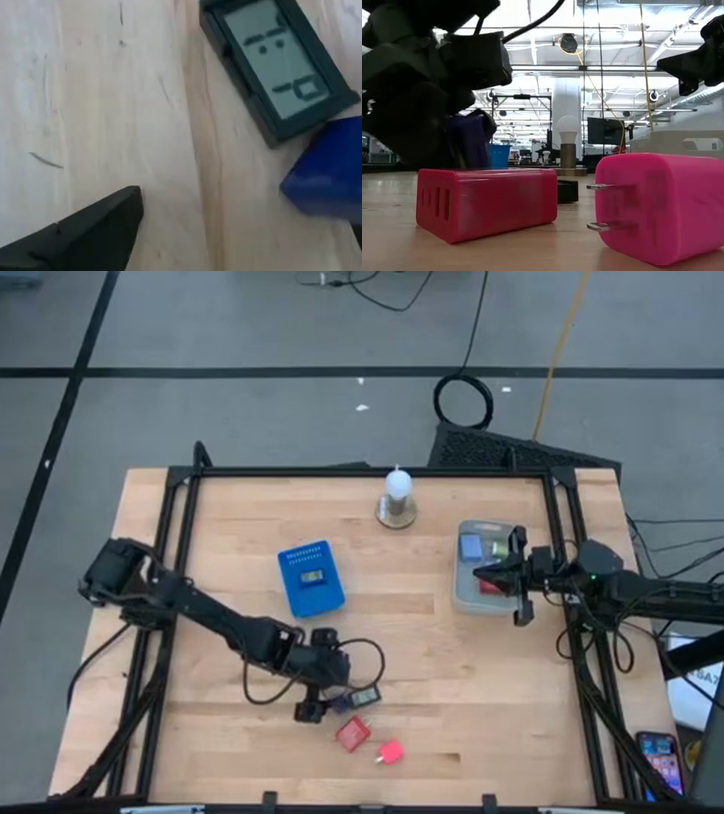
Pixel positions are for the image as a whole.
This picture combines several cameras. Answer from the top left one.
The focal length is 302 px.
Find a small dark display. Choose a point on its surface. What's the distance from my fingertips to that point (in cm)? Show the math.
Where the fingertips would meet: at (242, 196), depth ≈ 11.0 cm
Small dark display: at (277, 58), depth ≈ 11.4 cm
Ahead = object depth − fingertip depth = 11.4 − 11.0 = 0.4 cm
Right of the fingertips ≈ 1.3 cm
Down from the fingertips ≈ -5.2 cm
Distance = √(ahead² + right² + down²) = √(0.4² + 1.3² + (-5.2)²) = 5.4 cm
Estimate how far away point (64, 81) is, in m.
0.122
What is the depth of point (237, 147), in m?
0.121
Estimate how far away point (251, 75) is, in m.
0.112
